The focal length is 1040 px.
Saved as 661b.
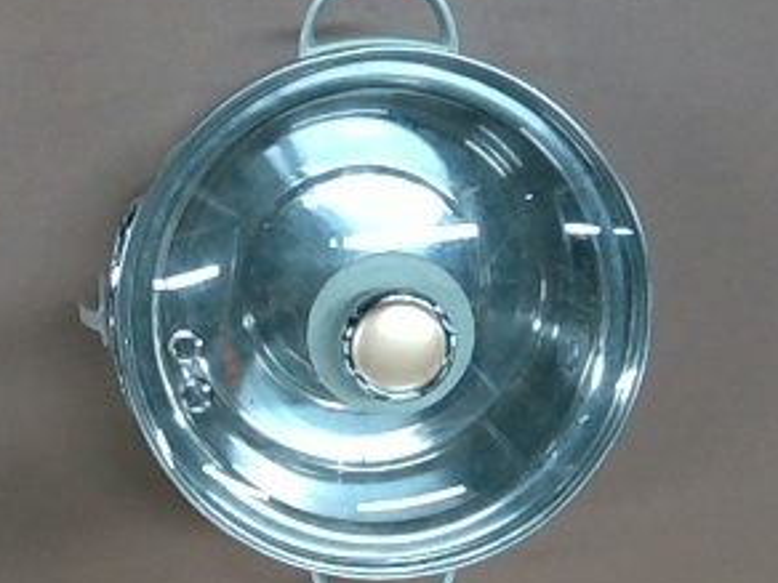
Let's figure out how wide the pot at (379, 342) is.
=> Best guess: 10 inches.
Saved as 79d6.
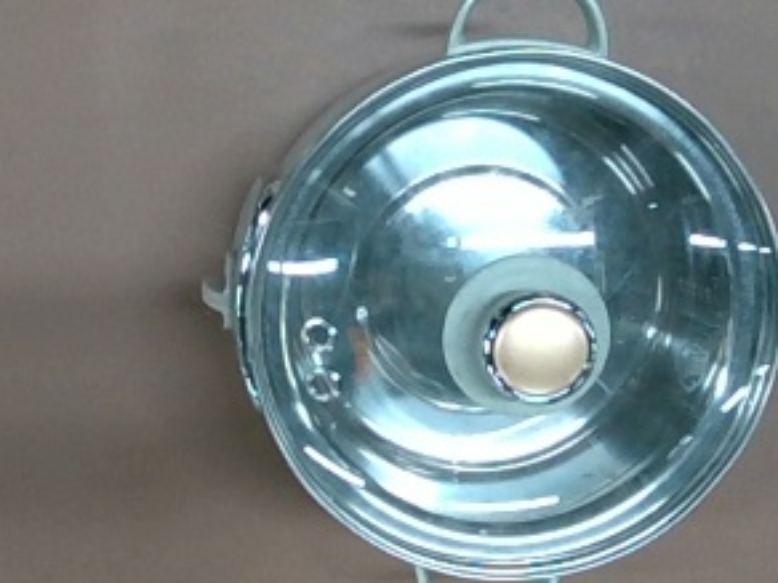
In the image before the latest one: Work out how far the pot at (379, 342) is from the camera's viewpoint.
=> It's roughly 16 inches from the lens.
